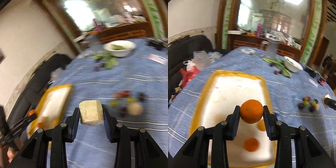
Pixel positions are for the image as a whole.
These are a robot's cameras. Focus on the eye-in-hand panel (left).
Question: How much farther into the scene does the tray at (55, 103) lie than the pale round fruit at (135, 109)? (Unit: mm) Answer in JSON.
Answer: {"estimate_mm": 231}

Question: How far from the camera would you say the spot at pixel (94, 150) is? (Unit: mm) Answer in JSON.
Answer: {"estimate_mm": 146}

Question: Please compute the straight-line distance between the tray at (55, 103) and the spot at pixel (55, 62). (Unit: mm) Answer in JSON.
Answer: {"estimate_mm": 1079}

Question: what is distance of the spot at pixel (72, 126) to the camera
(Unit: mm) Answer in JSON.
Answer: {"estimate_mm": 74}

